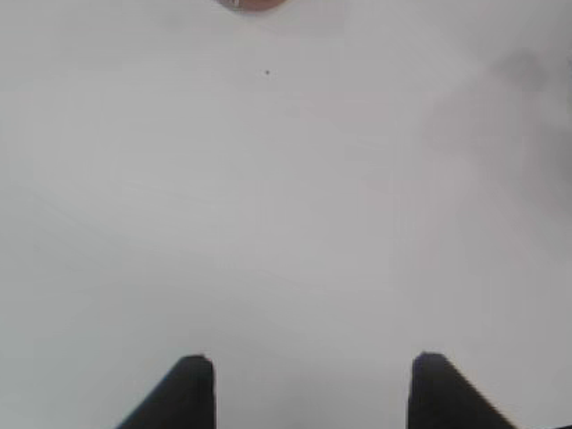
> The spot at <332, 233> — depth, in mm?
roughly 386 mm
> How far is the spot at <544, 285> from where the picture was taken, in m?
roughly 0.402 m
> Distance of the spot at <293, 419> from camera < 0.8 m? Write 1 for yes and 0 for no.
1
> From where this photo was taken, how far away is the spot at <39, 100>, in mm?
roughly 368 mm
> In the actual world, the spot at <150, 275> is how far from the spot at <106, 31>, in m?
roughly 0.134 m
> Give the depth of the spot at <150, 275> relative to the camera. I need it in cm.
roughly 37.3 cm
